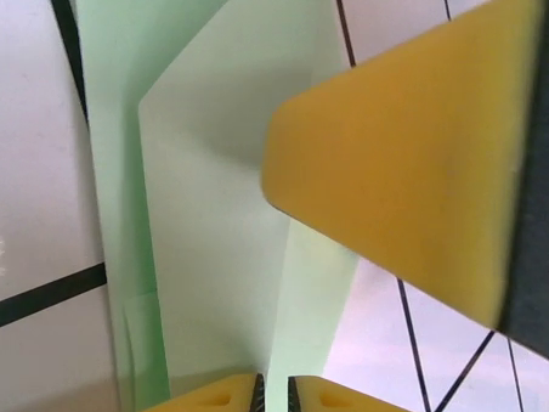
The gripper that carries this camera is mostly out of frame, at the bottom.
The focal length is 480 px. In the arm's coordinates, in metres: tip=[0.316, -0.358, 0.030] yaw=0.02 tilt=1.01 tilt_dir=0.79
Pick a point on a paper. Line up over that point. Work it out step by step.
Paper: pixel (211, 231)
Spot straight below the gripper: (209, 385)
Gap right in the image: about -0.002 m
Gap up in the image: about 0.034 m
Image right, in the arm's axes = (cos(yaw), sin(yaw)) = (cos(0.02), sin(0.02)) = (1.000, 0.020)
Image up, in the arm's axes = (-sin(yaw), cos(yaw)) = (-0.020, 1.000)
Move = gap right * image right + gap up * image up = -0.002 * (1.000, 0.020) + 0.034 * (-0.020, 1.000) = (-0.003, 0.034) m
Target = tip + move = (0.316, -0.358) + (-0.003, 0.034) = (0.313, -0.324) m
Length of the move = sqrt((-0.003)^2 + 0.034^2) = 0.034 m
Lined up already (within 0.02 m)? 0.034 >= 0.02, so no
